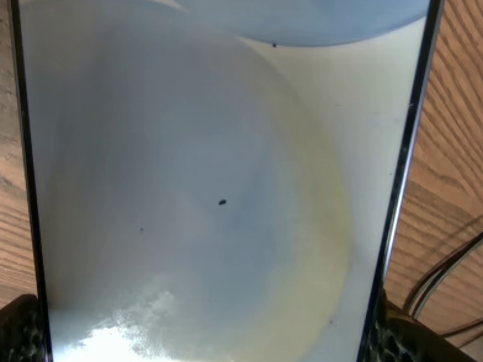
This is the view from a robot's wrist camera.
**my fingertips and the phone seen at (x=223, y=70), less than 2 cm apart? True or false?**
false

